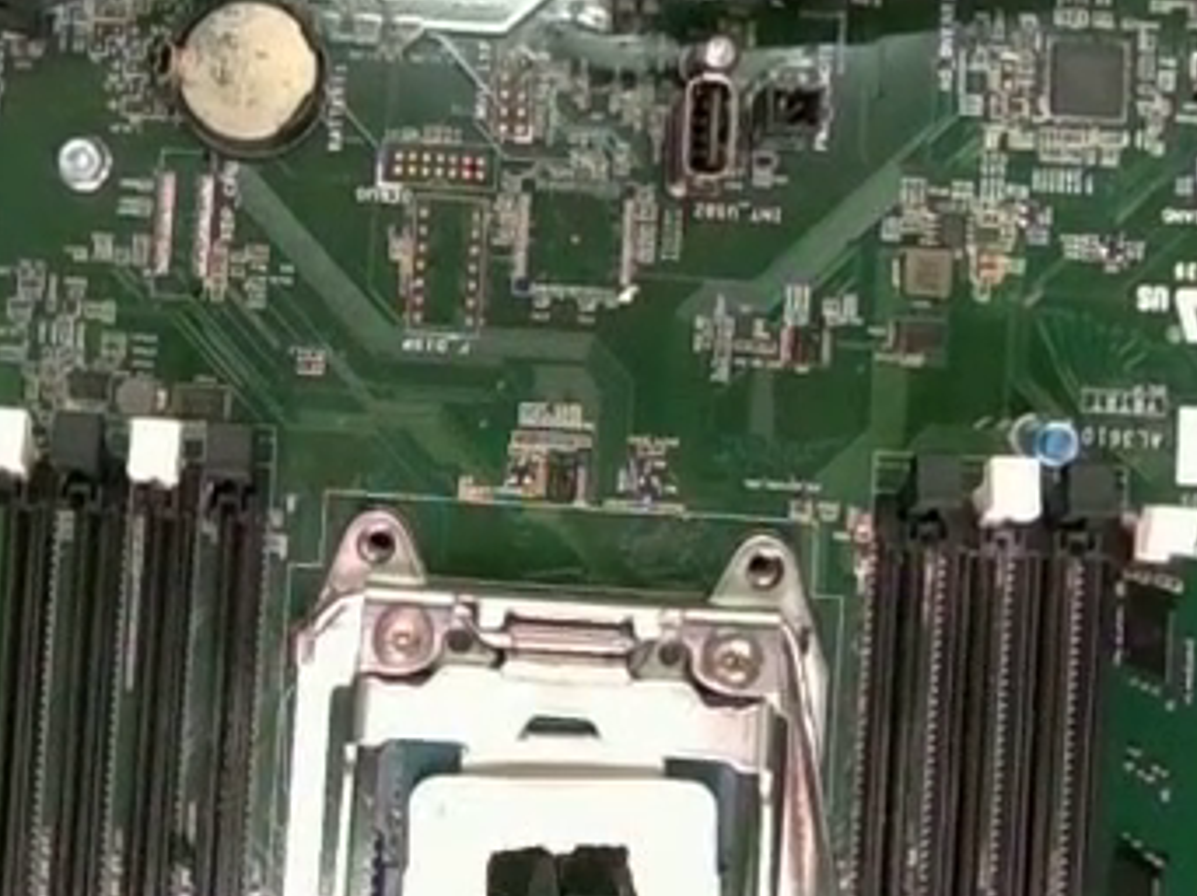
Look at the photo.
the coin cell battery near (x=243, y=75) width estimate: 2.2 centimeters.
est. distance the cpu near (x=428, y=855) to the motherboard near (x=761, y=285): 9.3 centimeters.
